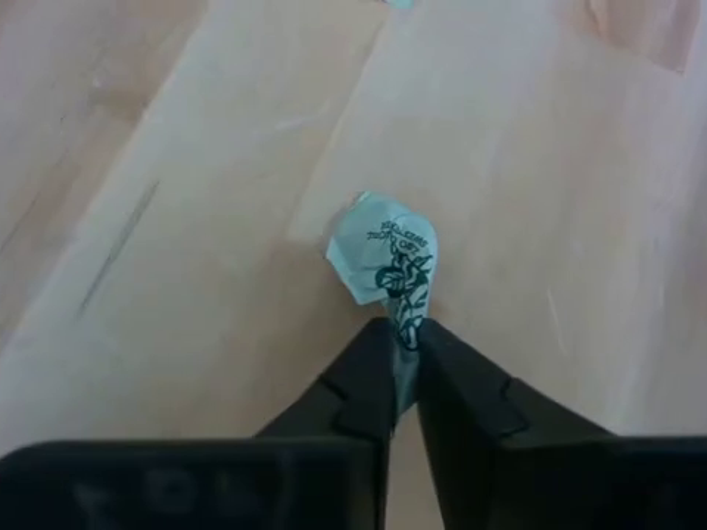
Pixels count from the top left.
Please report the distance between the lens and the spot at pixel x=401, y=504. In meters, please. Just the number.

0.105

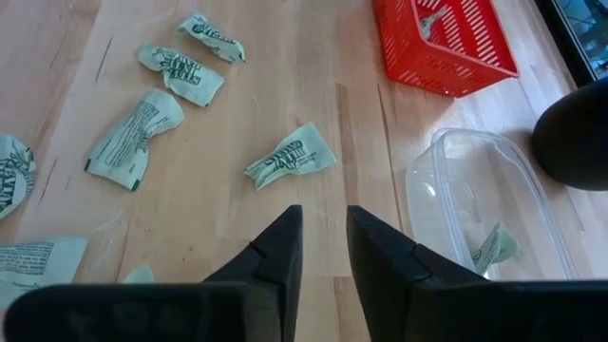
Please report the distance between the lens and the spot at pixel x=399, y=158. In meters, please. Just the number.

0.254

